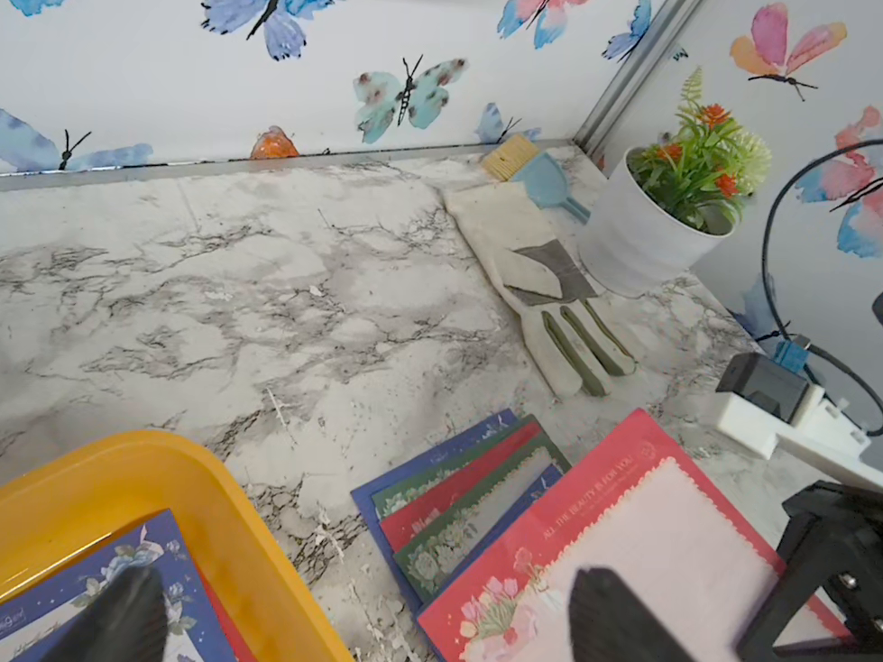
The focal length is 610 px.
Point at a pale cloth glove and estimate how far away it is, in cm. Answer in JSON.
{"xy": [584, 346], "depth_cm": 58.9}
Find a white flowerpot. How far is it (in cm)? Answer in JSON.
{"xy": [639, 245], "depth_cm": 62.5}
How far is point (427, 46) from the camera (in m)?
0.640
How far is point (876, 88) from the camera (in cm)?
64.2
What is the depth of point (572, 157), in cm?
85.2
